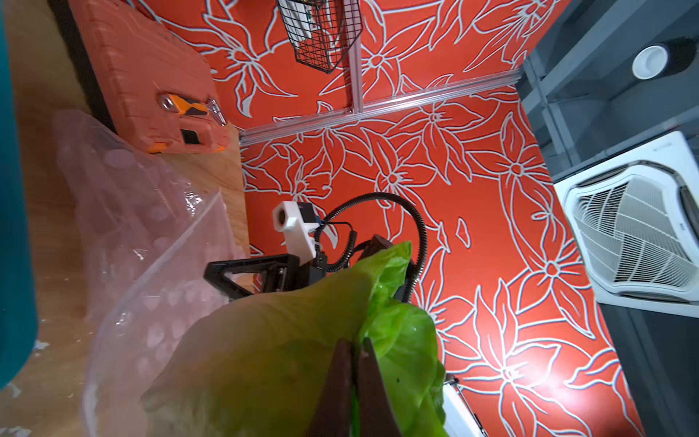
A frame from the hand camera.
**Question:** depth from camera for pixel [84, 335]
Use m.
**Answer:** 0.264

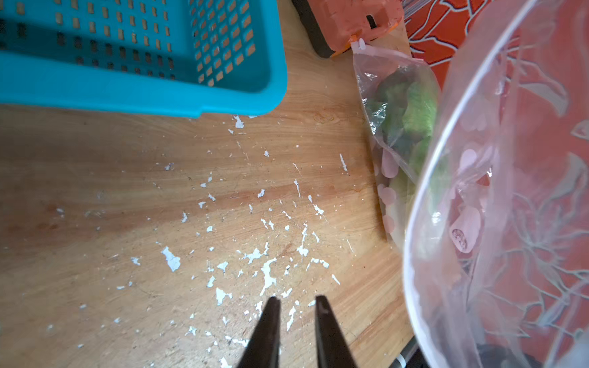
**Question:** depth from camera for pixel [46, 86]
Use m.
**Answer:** 0.082

